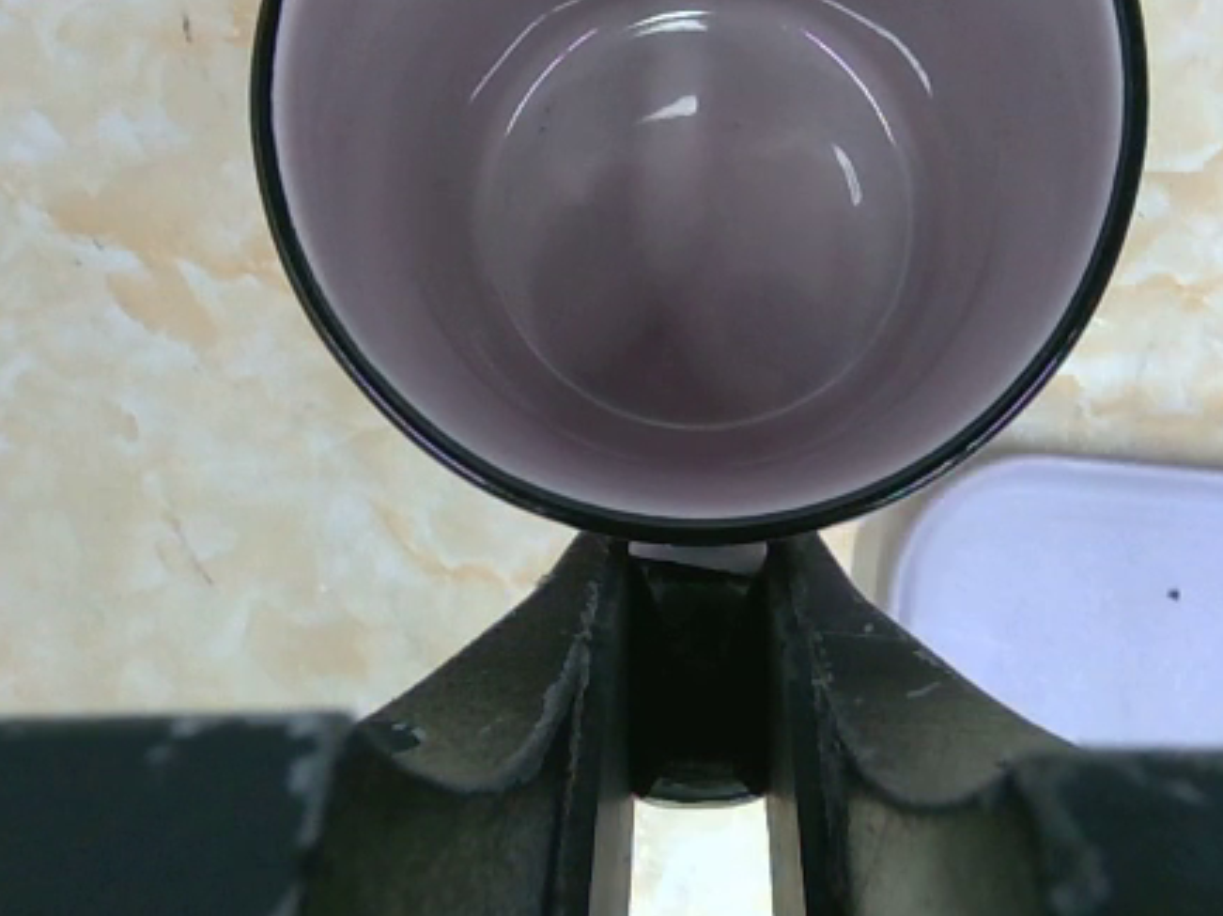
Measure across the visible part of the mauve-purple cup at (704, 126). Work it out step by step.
Actual size ≈ 8.5 cm
Edge pixels: (252, 126), (1142, 126)
Size in pixels = 1142 - 252 = 890 px
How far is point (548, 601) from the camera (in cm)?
10.7
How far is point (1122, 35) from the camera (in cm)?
10.6
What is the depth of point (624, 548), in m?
0.12
